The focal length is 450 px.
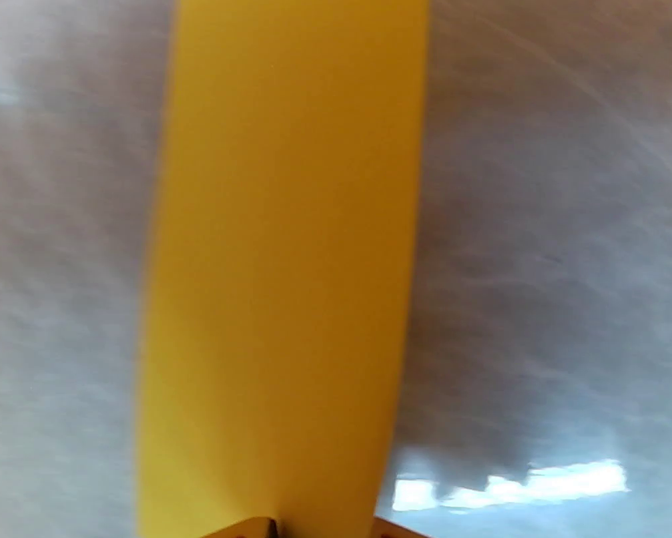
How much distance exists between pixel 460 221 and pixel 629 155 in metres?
0.05

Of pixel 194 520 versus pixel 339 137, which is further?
pixel 194 520

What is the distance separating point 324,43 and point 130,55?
70 mm

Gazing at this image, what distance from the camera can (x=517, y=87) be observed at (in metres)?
0.10

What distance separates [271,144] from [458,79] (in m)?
0.05

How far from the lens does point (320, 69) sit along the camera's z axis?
0.346 feet

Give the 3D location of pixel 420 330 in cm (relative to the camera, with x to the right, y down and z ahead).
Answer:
(2.1, 1.5, 10.8)

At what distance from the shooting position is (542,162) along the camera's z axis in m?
0.10

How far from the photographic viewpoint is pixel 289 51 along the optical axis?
0.353ft

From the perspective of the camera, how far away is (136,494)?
0.457 ft

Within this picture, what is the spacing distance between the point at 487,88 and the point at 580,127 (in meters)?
0.03

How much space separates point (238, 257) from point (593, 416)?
0.10 metres

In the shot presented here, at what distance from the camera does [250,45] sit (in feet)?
0.36

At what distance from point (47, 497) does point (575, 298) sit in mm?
228

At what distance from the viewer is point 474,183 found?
10.2 centimetres

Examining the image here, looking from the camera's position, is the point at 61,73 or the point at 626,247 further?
the point at 61,73

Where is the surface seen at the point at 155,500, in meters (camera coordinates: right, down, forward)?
(-0.064, 0.083, 0.136)

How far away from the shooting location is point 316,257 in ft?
0.35

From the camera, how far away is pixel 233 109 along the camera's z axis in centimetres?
11.4

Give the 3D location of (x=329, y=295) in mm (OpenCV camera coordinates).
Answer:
(-1, 6, 107)

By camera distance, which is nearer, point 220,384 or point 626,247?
point 626,247
